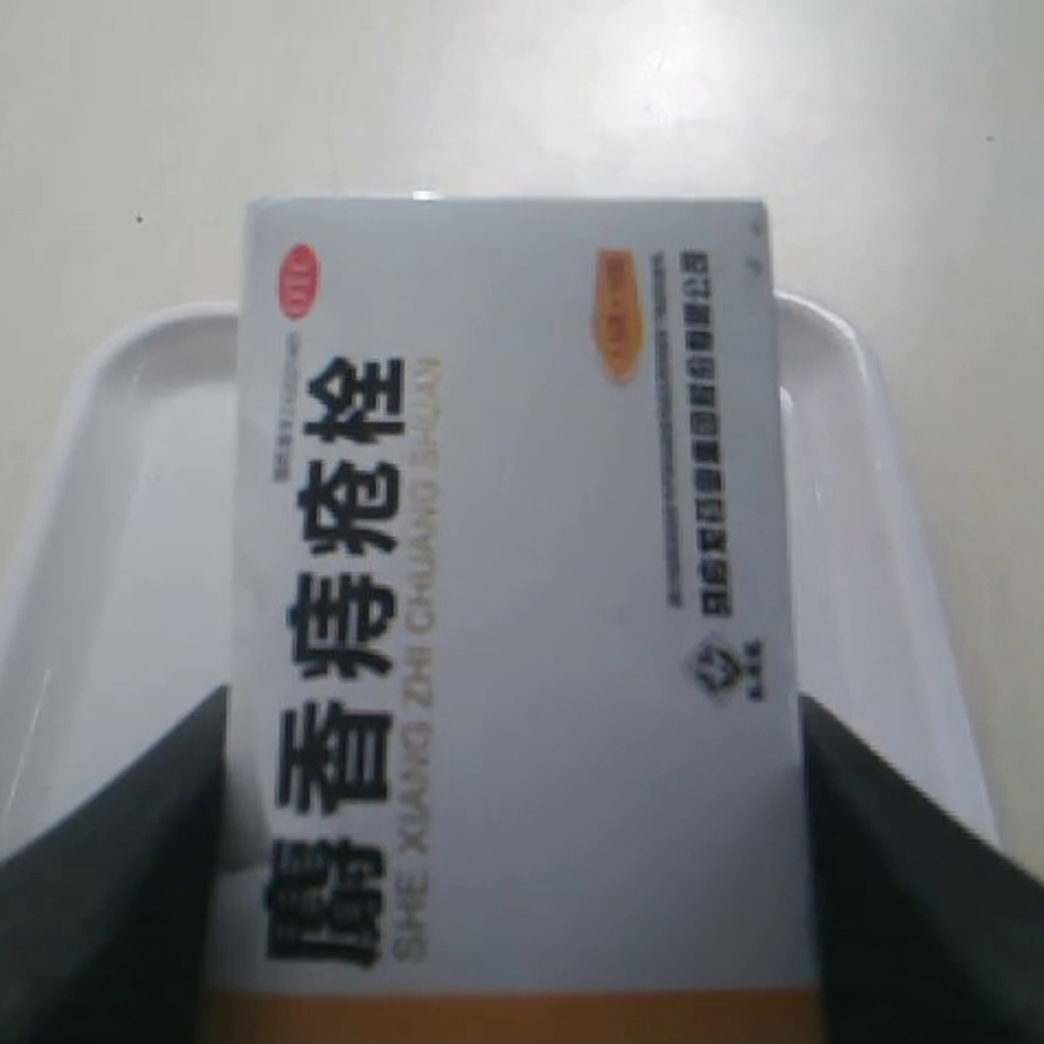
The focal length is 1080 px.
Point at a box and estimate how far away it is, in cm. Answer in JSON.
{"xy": [515, 702], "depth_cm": 9.5}
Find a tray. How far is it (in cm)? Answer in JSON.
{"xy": [106, 642], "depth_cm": 23.6}
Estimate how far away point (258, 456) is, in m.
0.100
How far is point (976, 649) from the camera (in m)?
0.221
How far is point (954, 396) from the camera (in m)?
0.259
